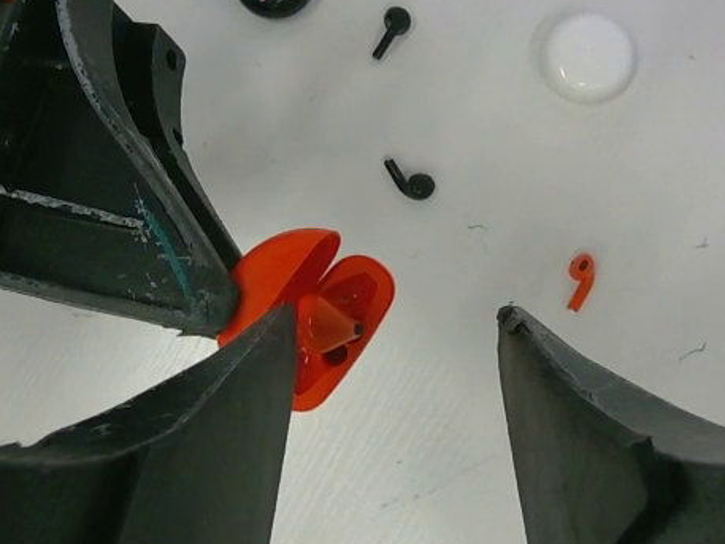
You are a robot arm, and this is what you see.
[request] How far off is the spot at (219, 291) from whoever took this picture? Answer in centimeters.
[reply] 16.1 cm from the camera.
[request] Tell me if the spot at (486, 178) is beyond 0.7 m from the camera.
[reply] no
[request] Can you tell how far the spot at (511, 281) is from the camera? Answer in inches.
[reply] Its depth is about 13.4 in.
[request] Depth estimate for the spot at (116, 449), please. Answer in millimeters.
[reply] Approximately 67 mm.
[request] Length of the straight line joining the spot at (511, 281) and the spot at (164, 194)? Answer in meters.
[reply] 0.222 m or so.
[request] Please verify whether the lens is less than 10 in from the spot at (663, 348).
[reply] no
